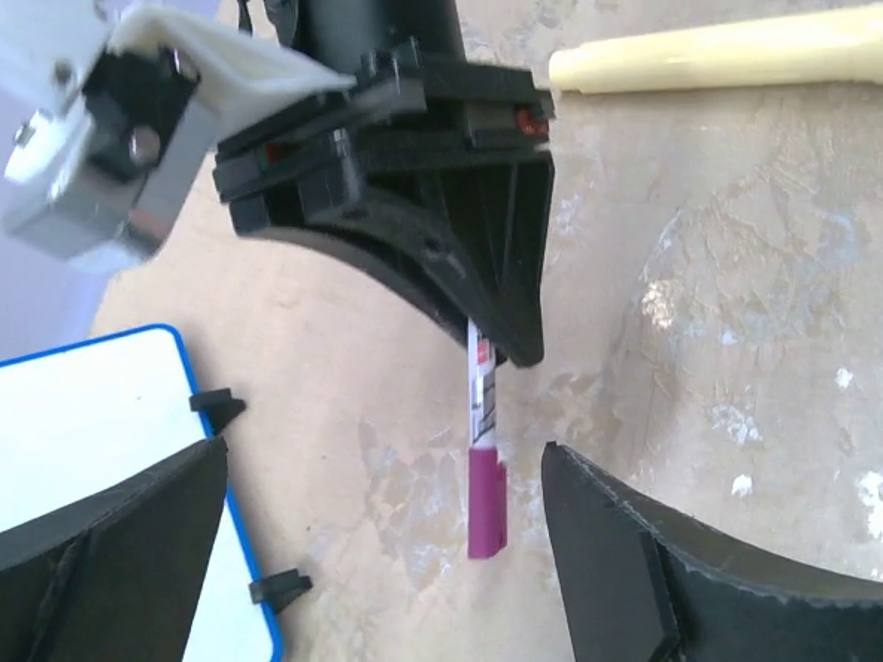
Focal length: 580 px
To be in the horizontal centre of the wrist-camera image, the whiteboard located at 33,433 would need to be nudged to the right.
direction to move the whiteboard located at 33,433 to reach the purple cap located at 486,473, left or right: right
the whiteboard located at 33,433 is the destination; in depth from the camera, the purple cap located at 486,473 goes farther
